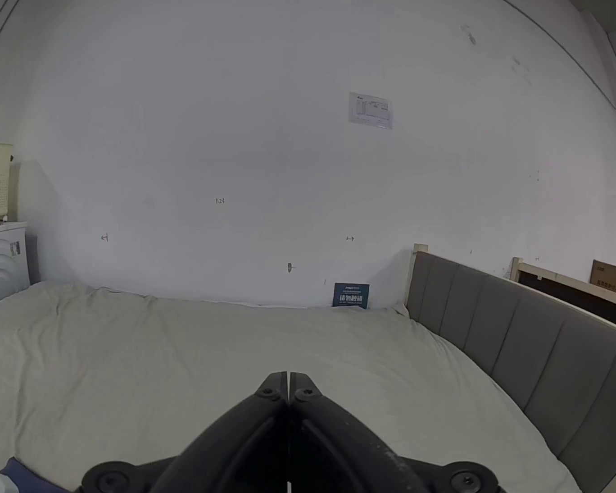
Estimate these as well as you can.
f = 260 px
The camera depth at the spot at pixel x=299, y=82 is 107.0cm.
The estimated depth of the spot at pixel x=399, y=287 from the camera is 125.5cm.
The camera depth at the spot at pixel x=482, y=210 is 126.5cm.
The camera depth at the spot at pixel x=110, y=240 is 105.1cm.
